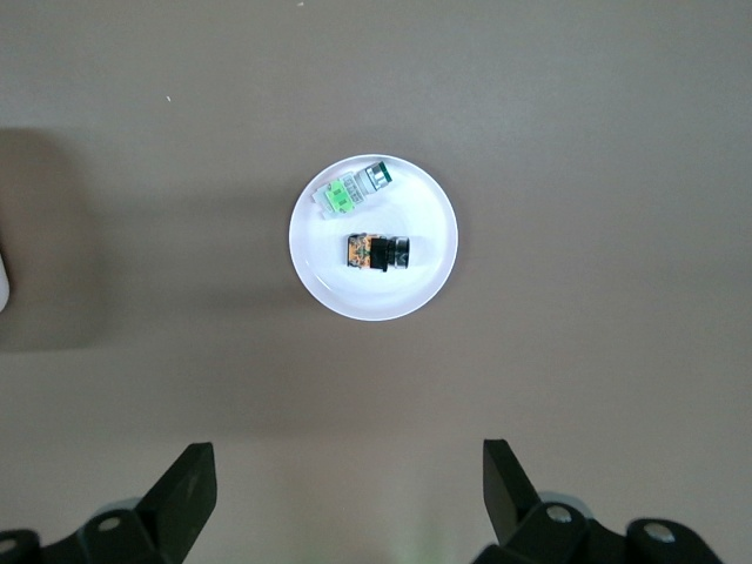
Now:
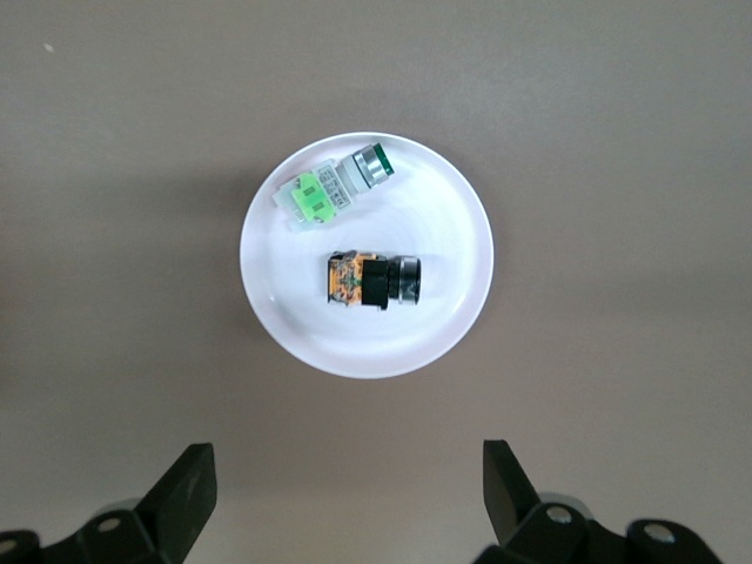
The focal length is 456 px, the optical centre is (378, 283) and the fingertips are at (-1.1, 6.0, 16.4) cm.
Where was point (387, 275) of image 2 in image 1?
[387, 248]
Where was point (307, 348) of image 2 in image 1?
[332, 299]
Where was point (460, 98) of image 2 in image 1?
[435, 132]
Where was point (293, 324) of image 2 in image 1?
[323, 283]
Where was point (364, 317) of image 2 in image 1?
[371, 278]
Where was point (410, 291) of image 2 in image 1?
[402, 259]
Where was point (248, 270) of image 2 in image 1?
[295, 245]
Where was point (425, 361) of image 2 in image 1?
[412, 309]
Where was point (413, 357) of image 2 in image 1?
[404, 306]
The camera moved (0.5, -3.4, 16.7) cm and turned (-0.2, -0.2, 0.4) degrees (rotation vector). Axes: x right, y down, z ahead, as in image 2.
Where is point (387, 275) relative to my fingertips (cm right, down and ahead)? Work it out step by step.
In image 1: (387, 248)
Lens distortion: small
Corrected for the turn = (387, 248) rotated by (0.2, 0.2, -0.4) degrees = (388, 246)
Shift in y = 246 - 275 = -29 px
Pixels from centre = 246 - 283 = -37 px
Depth = (focal length * move down - pixels from centre * move ahead) / shift = (456 * (-3.4) - (-37) * 16.7) / (-29) = (-1550.4 - (-617.9)) / (-29) = -932.5 / (-29) = 32.2 cm
Right of the camera = (x - centre x) * depth / focal length = (387 - 378) * 32.2 / 456 = 0.6 cm
Down from the camera = (y - centre y) * depth / focal length = (275 - 283) * 32.2 / 456 = -0.6 cm
From the fingertips = (right, down, depth) - fingertips = (0.6, -0.6, 32.2) - (-1.1, 6.0, 16.4) = (1.7, -6.6, 15.8) cm
If I closed now, would that point be between the fingertips? no
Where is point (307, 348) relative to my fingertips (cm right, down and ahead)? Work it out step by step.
In image 1: (332, 299)
Lens distortion: small
Corrected for the turn = (332, 299) rotated by (0.2, 0.2, -0.4) degrees = (334, 298)
Shift in y = 298 - 348 = -50 px
Pixels from centre = 298 - 283 = 15 px
Depth = (focal length * move down - pixels from centre * move ahead) / shift = (456 * (-3.4) - 15 * 16.7) / (-50) = (-1550.4 - 250.5) / (-50) = -1800.9 / (-50) = 36.0 cm
Right of the camera = (x - centre x) * depth / focal length = (307 - 378) * 36.0 / 456 = -5.6 cm
Down from the camera = (y - centre y) * depth / focal length = (348 - 283) * 36.0 / 456 = 5.1 cm
From the fingertips = (right, down, depth) - fingertips = (-5.6, 5.1, 36.0) - (-1.1, 6.0, 16.4) = (-4.5, -0.9, 19.6) cm
If I closed now, would that point be between the fingertips? no
